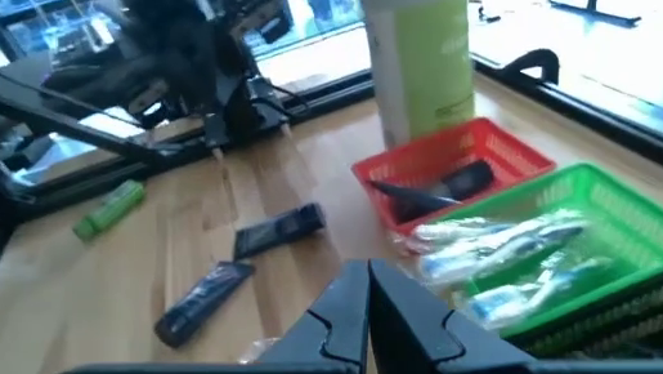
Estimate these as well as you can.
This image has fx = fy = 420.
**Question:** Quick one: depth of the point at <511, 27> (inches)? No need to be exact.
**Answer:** The point at <511, 27> sits 115 in from the camera.

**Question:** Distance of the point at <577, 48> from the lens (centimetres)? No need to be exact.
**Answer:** From where the picture was taken, the point at <577, 48> is about 244 cm away.

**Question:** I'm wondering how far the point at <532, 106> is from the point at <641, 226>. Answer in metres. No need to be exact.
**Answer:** The point at <532, 106> lies at a distance from the point at <641, 226> of about 0.27 m.

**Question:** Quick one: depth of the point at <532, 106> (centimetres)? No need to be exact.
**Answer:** The point at <532, 106> lies at roughly 54 cm from the camera.

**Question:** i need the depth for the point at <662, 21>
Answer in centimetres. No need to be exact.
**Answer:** The camera sees the point at <662, 21> at a depth of 247 cm.

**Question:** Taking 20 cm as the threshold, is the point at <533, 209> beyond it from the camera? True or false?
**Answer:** True.

